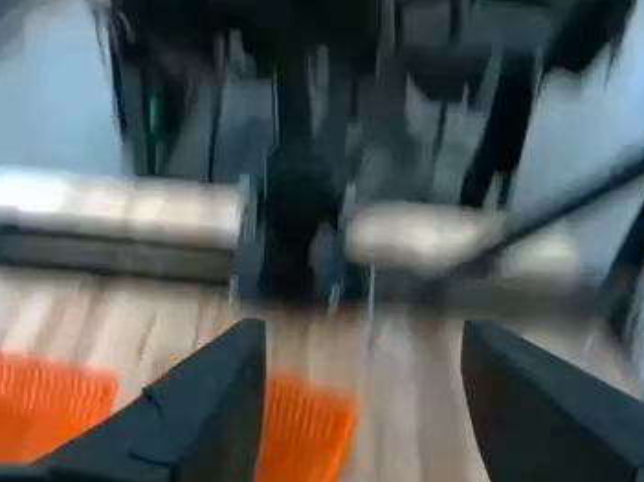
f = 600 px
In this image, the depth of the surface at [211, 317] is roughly 631 millimeters.
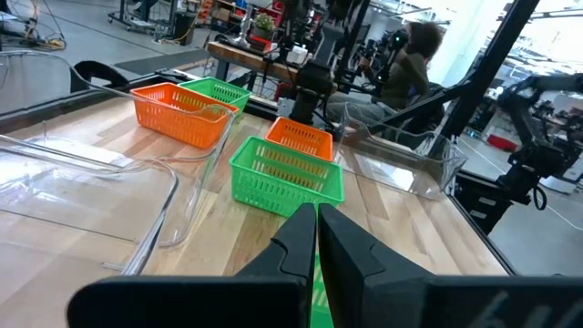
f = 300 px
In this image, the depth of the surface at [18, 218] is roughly 278 millimeters.
